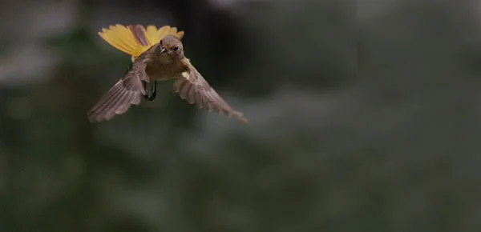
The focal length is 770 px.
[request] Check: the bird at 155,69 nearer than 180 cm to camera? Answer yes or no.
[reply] Yes.
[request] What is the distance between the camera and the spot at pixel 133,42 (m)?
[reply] 0.815 m.
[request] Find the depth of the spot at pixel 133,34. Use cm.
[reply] 81.6 cm.
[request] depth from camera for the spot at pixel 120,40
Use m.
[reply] 0.812 m.
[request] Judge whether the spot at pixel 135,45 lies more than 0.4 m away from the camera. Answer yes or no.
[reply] Yes.
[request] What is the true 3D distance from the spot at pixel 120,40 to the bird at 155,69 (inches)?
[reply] 3.6 in.
